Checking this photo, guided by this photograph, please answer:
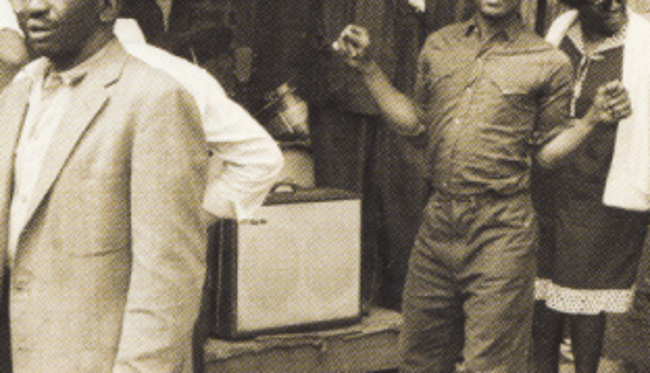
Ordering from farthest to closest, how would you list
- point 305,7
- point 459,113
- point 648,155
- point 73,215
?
point 305,7
point 648,155
point 459,113
point 73,215

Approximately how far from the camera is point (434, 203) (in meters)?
5.86

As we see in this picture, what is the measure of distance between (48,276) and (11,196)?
0.26m

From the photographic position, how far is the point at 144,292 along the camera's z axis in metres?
3.69

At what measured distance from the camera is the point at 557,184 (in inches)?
279

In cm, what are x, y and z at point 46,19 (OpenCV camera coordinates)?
(-68, -41, 381)

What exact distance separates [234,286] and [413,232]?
4.03 feet

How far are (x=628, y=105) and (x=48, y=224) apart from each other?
2.56 metres

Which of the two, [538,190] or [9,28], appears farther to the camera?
[538,190]

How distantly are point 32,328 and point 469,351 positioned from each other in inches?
90.5

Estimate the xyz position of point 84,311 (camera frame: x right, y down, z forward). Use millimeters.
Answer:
(-571, 297, 3739)

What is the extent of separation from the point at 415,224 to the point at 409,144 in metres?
1.24

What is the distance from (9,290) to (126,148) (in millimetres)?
471

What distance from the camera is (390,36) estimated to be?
7.82 meters

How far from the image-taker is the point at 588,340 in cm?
700

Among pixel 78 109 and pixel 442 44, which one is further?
pixel 442 44

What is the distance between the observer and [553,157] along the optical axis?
572 cm

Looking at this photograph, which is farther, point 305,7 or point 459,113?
point 305,7

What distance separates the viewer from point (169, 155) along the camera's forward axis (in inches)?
147

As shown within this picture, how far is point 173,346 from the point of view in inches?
146

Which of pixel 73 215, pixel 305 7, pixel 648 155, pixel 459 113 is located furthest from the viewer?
pixel 305 7

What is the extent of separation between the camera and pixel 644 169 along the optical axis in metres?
6.88

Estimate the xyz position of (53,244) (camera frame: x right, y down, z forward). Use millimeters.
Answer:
(-651, 140, 3765)
